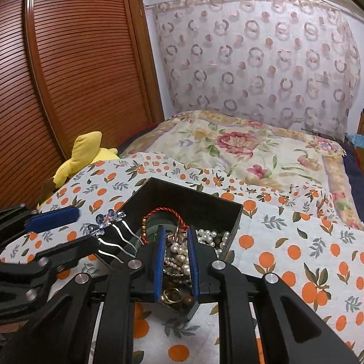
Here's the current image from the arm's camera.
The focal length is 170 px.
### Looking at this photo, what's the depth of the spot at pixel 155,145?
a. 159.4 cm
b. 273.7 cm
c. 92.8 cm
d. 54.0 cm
c

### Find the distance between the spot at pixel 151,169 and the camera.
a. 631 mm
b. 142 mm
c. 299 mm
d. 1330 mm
a

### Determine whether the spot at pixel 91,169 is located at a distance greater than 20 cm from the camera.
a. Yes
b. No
a

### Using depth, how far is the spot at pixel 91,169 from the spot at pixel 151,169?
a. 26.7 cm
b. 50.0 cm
a

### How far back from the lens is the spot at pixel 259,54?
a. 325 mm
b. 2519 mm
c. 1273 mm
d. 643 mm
c

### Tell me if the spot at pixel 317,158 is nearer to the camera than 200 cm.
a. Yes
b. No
a

